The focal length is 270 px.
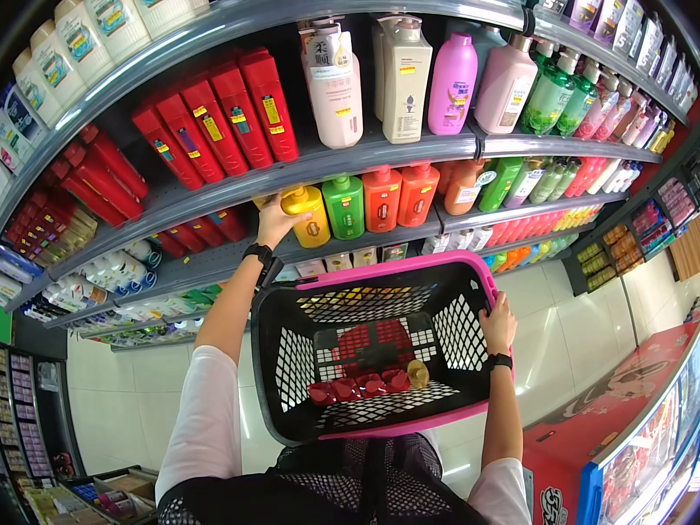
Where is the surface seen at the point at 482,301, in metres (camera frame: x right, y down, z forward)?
(0.322, 0.093, 0.591)

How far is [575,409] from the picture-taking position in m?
0.907

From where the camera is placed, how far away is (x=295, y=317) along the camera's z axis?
721 millimetres

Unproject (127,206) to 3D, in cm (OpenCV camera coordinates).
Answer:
(-44.8, -11.7, 39.4)

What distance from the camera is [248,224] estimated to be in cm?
78.1

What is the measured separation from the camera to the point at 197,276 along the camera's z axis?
29.72 inches

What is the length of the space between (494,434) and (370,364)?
602mm

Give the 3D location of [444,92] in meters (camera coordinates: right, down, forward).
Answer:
(0.171, -0.310, 0.394)

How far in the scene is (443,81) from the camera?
1.254ft

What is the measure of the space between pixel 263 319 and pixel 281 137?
1.266ft

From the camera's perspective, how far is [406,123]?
15.26 inches

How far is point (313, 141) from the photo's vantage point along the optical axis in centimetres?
42.7

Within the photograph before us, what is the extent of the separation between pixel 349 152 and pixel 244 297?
308 mm

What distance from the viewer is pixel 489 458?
0.303 metres

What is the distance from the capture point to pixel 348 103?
0.340 meters

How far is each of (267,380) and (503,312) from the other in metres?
0.542

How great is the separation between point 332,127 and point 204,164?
22.1cm
